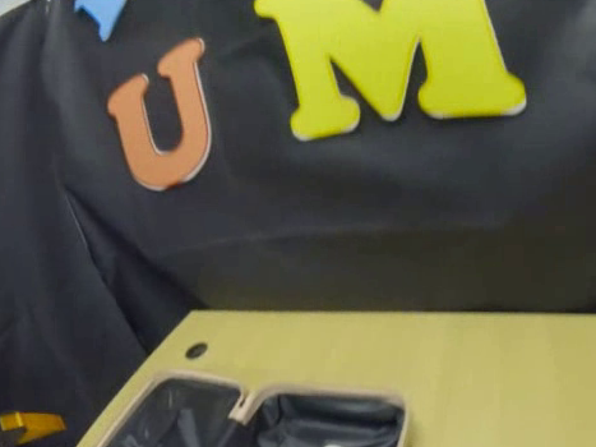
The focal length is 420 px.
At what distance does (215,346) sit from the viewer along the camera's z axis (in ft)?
2.281

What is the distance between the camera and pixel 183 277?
75.0 cm

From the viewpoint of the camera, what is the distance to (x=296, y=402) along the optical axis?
46.2 cm

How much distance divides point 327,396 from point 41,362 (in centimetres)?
67.6

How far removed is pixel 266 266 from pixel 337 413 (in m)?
0.353

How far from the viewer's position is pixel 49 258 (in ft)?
2.301

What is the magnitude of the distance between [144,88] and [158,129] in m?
0.090

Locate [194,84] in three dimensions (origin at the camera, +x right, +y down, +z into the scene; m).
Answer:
(-0.167, -0.270, 0.648)

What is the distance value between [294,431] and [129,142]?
571 millimetres

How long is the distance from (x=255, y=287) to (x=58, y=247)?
39.2 cm

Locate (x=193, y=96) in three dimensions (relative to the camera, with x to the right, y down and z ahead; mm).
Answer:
(-169, -248, 652)

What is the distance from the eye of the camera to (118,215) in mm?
698

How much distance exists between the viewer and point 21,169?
655 mm

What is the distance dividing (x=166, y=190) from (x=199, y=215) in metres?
0.076

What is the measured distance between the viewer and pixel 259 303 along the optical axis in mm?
764

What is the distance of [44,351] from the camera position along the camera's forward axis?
74.2 cm

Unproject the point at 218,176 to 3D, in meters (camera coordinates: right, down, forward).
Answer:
(-0.129, -0.094, 0.692)

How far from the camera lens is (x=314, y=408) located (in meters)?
0.452
